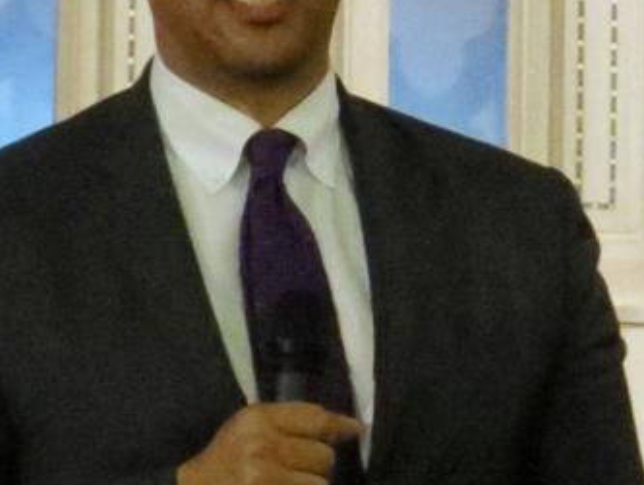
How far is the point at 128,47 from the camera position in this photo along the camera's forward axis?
45.6ft

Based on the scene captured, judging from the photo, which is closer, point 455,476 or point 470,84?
point 455,476

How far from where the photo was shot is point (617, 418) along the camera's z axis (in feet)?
18.6

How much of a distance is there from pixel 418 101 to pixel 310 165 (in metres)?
9.09

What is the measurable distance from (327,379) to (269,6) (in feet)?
1.67

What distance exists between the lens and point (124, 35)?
13898 millimetres

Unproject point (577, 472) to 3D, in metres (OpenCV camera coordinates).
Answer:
(0.24, 0.21, 5.58)

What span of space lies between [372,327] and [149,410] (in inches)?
11.6

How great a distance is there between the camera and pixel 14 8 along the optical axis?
14.4 metres

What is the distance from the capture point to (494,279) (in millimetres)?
5647

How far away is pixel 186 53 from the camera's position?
19.1ft

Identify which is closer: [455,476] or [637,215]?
[455,476]

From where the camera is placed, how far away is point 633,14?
1440 centimetres

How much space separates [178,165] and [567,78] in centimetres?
858

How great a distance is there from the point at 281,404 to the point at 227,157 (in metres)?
0.96

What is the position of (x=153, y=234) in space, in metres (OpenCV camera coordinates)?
(-0.15, -0.01, 5.52)

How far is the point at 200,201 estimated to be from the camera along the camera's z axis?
5.74 meters

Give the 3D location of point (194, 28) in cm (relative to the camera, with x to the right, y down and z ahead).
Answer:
(-12, -20, 577)

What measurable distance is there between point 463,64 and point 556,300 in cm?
916

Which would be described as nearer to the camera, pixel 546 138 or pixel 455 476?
pixel 455 476

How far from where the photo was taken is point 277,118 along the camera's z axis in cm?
580
